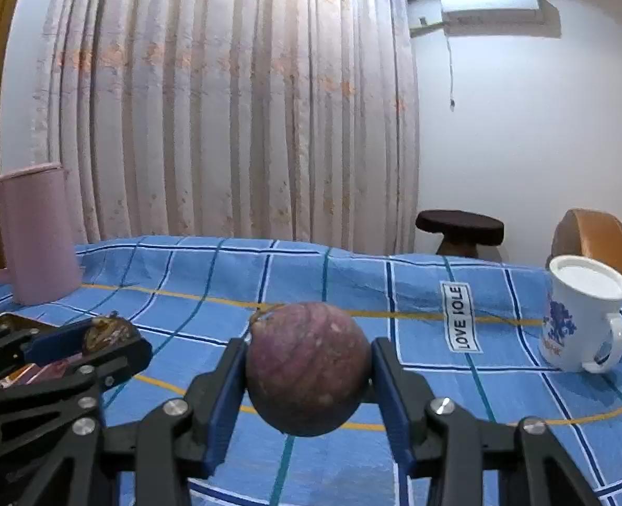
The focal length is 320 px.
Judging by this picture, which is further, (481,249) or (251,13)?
(481,249)

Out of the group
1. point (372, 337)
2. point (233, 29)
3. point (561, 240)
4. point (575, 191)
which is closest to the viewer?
point (372, 337)

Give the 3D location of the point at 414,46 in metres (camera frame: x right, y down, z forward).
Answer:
(0.873, -1.743, 2.185)

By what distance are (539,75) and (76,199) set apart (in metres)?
2.82

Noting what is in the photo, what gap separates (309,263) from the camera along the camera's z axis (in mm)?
395

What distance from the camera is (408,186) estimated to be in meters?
2.40

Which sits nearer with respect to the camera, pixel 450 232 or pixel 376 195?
pixel 450 232

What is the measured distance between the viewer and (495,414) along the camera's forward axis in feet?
0.65

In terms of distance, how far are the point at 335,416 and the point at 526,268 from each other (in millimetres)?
378

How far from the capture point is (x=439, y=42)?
6.745 ft

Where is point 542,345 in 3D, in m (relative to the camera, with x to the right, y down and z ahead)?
(0.250, 0.096, 0.268)

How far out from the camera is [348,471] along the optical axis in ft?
0.55

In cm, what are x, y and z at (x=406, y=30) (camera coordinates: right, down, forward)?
(75.5, -176.0, 200.3)

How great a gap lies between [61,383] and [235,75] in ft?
4.69

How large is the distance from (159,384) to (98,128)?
1.04 m

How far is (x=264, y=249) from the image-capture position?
16.80 inches

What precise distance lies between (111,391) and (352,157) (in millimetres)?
1888

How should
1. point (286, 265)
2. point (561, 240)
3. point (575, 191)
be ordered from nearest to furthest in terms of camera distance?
point (286, 265) → point (561, 240) → point (575, 191)

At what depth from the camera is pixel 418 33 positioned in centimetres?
212.4

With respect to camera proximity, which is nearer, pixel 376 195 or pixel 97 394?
pixel 97 394

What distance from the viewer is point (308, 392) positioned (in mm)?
92

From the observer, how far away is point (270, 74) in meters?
1.31

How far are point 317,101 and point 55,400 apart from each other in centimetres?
174.8
